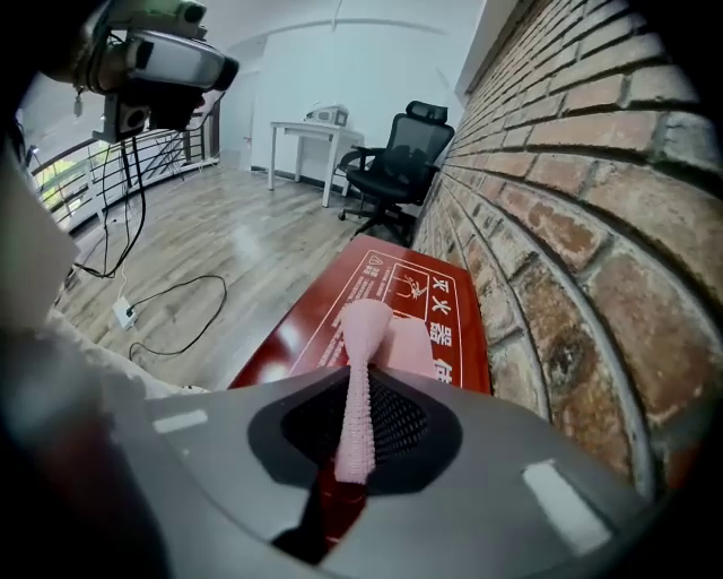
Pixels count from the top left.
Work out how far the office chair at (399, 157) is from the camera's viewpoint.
125.4 cm
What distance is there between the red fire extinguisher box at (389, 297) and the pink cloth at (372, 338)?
6.7 cm
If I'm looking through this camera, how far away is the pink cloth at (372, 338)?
11.5 cm
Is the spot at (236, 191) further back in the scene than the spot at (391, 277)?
Yes
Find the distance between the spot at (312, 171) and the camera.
201.8 cm
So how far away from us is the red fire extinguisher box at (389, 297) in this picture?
17.4 cm
